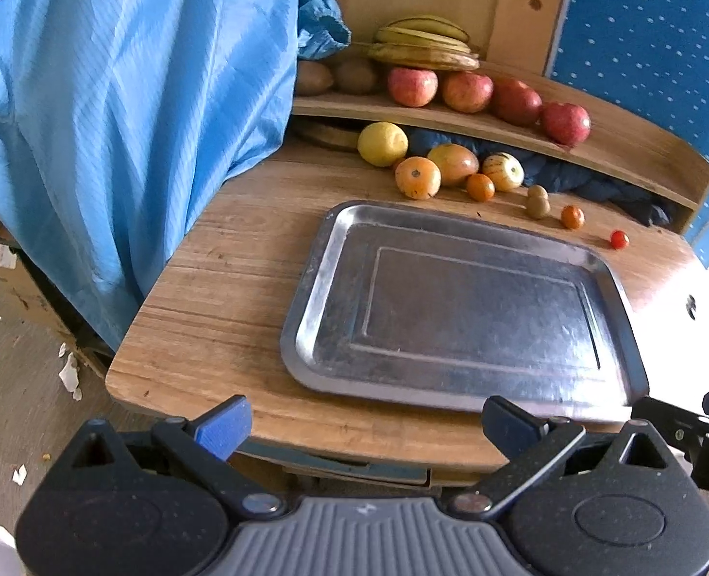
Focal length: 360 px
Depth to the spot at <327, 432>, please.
~200 mm
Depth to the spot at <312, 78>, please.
~414 mm
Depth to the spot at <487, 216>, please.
~368 mm
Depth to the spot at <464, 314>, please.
~266 mm
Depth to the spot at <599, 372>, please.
~230 mm
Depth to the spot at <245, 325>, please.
~246 mm
